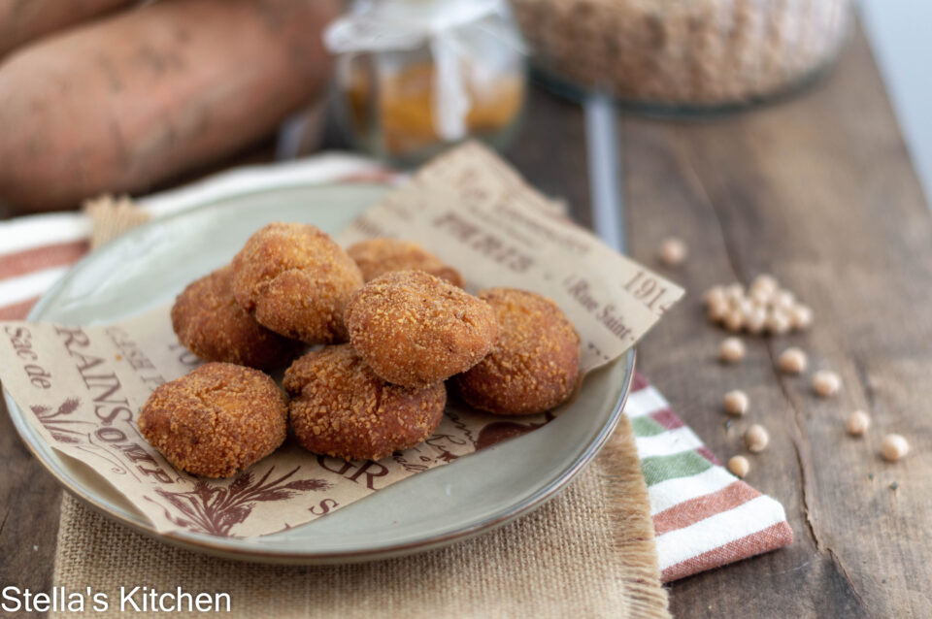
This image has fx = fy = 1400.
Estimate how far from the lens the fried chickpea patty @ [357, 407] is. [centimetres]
44.2
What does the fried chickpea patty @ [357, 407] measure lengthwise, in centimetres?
5.0
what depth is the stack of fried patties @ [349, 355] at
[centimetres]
45.5
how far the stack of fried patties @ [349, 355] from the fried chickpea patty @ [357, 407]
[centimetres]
2.1
